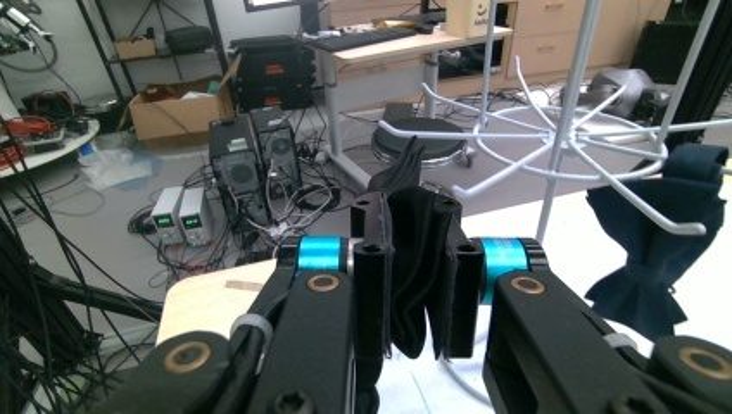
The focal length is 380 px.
From this vantage point, how far off is pixel (703, 68) (meters)?
Around 1.18 meters.
is the brown cardboard box located at (176, 116) behind the black cloth located at (415, 266) depth-wise
Yes.
From this vantage point, how far off is pixel (71, 119) (meters)?
Around 2.34 meters.
Which one is less deep in the scene, pixel (648, 252) or pixel (69, 19)?
Pixel (648, 252).
